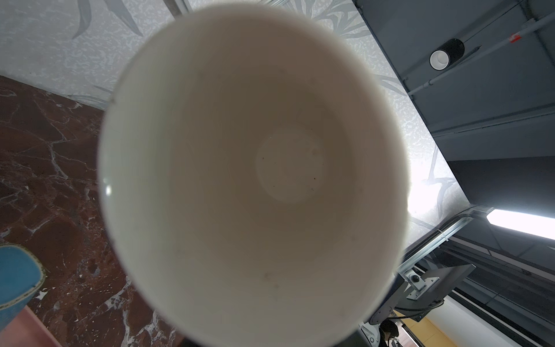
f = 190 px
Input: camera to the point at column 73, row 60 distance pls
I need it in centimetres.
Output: 48.0cm
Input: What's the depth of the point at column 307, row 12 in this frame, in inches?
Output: 28.5in
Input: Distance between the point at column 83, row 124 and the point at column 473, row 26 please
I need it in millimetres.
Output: 2797mm
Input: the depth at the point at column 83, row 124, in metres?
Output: 0.504m
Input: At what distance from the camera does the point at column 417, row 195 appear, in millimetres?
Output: 758mm
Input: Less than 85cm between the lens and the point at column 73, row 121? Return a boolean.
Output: True
